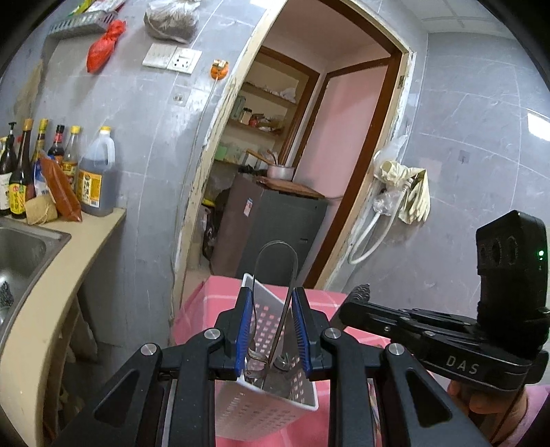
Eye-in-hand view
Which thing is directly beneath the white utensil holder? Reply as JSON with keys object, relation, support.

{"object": "white utensil holder", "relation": "on", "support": "pink tabletop"}

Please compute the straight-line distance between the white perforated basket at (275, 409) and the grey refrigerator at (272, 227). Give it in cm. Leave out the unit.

112.0

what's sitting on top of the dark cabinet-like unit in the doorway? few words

a metal pot

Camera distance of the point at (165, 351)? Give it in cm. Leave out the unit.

7.0

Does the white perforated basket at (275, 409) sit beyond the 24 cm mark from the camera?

no

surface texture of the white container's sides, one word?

perforated

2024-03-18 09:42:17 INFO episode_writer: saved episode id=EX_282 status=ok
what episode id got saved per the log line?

The saved episode id is EX_282.

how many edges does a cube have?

A cube has 12 edges.

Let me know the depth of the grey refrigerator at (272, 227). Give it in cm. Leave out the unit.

121.4

